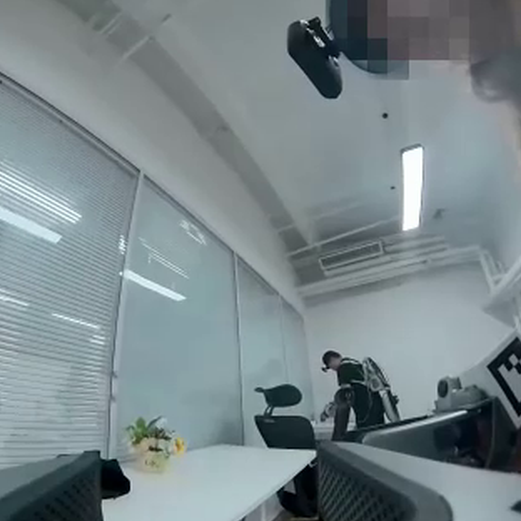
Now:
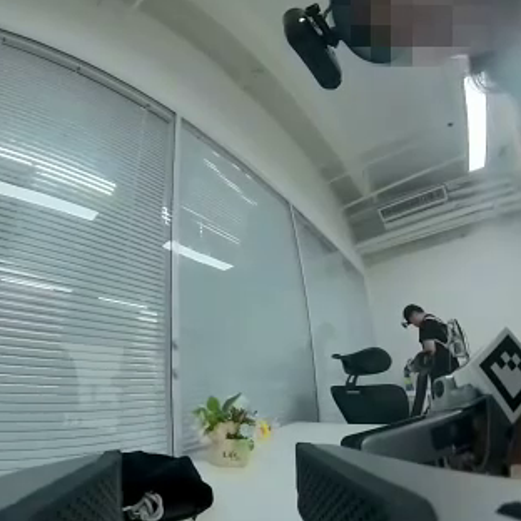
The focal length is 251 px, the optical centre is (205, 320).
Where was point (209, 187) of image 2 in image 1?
[160, 239]
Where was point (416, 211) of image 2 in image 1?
[354, 261]
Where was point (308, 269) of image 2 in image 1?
[244, 311]
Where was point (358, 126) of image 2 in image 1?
[308, 184]
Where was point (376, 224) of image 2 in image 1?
[317, 271]
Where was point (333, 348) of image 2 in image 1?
[261, 381]
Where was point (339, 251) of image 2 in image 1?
[279, 294]
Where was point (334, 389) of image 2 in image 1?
[256, 418]
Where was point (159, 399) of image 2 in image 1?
[99, 416]
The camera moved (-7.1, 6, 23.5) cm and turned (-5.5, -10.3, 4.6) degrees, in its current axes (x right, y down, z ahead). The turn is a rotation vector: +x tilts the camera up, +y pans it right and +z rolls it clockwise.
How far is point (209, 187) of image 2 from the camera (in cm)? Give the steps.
In image 1: (160, 239)
Lens distortion: too large to triangulate
Estimated depth ~ 118.1 cm
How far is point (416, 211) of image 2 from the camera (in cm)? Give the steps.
In image 1: (354, 261)
Lens distortion: too large to triangulate
Estimated depth ~ 245.5 cm
